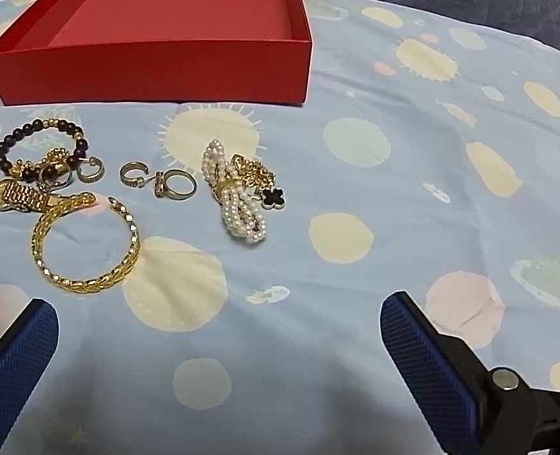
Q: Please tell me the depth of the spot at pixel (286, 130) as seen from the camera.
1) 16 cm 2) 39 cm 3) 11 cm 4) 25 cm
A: 4
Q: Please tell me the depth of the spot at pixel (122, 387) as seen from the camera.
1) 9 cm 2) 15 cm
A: 2
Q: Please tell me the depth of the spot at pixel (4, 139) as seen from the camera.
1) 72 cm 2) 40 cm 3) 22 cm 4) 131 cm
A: 3
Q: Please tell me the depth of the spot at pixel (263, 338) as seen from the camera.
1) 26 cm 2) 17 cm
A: 2
